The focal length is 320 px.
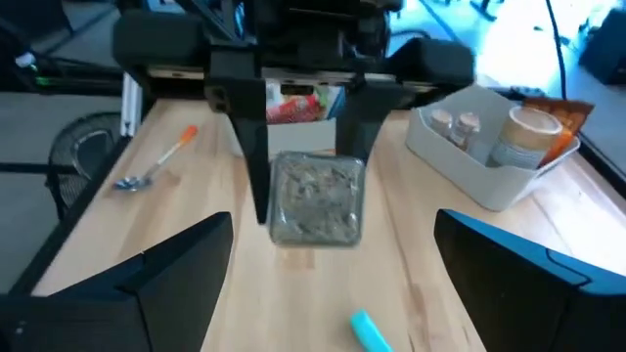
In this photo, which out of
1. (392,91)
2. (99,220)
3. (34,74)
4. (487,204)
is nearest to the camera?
(392,91)

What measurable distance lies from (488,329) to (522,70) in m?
3.216

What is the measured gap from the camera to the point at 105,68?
23.54 inches

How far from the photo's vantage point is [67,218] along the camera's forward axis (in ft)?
1.210

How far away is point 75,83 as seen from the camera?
1.864ft

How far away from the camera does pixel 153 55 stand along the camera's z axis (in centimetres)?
14.1

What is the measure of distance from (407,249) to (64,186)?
4.090ft

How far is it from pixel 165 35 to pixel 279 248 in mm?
262

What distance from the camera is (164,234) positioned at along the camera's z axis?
1.192 ft

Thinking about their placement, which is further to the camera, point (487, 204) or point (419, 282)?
point (487, 204)

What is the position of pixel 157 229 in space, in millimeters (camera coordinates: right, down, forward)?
(-176, 64, 367)

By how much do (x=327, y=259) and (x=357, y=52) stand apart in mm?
237

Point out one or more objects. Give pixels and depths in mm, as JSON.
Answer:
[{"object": "jar", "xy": [315, 197], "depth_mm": 142}]

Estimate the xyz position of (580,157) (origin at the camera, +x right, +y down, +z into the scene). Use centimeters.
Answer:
(44.1, -2.5, 51.8)

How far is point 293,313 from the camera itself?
307 millimetres

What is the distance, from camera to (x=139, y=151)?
46.3 centimetres

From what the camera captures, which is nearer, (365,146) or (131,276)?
(131,276)

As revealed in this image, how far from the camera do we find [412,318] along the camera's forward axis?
31.1 centimetres
